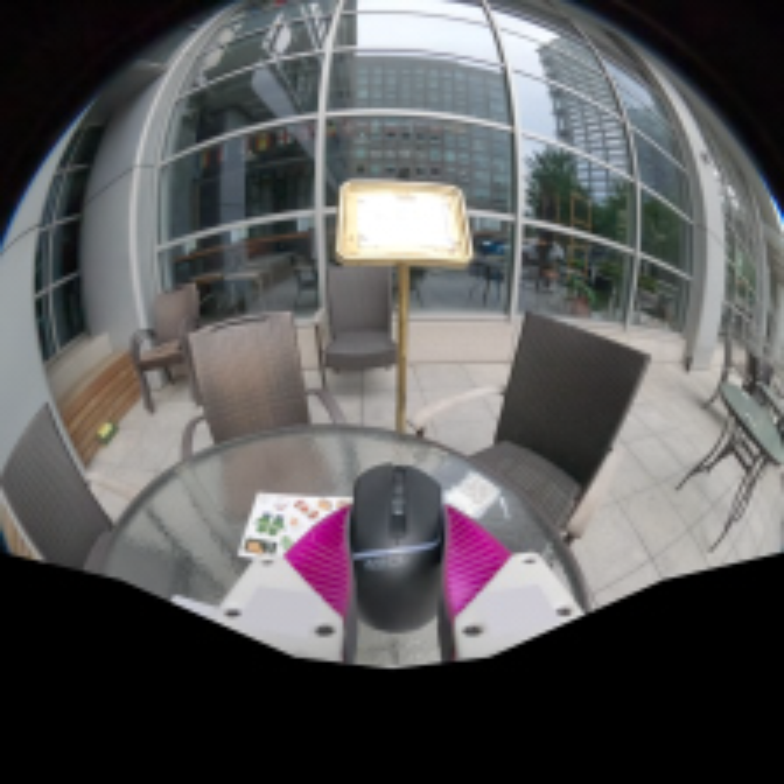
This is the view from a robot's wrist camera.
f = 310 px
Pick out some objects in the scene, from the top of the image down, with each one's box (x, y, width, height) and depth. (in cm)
green tree: [525, 147, 67, 77], 216.3 cm
gold sign stand: [336, 182, 136, 252], 89.1 cm
green tree: [592, 182, 42, 63], 230.7 cm
brown wicker chair: [318, 266, 78, 119], 238.3 cm
brown wicker chair: [130, 284, 70, 129], 231.9 cm
brown wicker chair: [182, 312, 164, 146], 124.2 cm
brown wicker chair: [413, 312, 238, 230], 98.3 cm

